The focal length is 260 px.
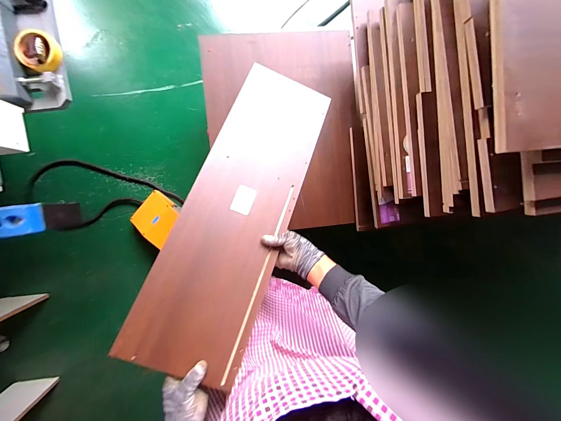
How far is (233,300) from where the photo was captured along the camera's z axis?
538 mm

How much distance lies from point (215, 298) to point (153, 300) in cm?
11.6

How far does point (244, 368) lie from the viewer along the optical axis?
504mm

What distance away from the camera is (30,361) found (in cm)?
126.6

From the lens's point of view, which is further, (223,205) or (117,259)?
(117,259)

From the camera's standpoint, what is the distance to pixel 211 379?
0.486 m

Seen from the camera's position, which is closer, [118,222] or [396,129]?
[396,129]

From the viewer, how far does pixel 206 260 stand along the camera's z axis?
54.3 centimetres

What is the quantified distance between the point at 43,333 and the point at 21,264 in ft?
1.205

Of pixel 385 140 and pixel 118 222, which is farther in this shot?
pixel 118 222

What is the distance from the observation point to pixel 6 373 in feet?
4.008

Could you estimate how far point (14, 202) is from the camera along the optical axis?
1111 millimetres

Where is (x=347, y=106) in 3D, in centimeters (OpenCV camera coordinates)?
(25.5, -39.7, 99.7)

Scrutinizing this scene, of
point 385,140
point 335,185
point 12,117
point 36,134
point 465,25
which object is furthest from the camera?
point 36,134

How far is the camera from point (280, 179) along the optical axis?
62.7 centimetres

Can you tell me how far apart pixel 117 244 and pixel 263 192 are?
1027mm

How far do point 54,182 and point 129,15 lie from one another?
2.829ft

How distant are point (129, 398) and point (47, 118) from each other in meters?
1.664

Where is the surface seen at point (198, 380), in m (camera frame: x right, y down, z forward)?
(-0.144, 0.301, 0.461)

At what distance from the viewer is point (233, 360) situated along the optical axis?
502mm

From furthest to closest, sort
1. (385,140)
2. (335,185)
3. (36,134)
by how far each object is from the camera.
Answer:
(36,134) > (335,185) > (385,140)

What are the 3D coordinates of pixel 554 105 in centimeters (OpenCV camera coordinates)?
(76.2, -29.1, 72.5)

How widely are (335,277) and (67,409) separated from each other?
5.887 ft
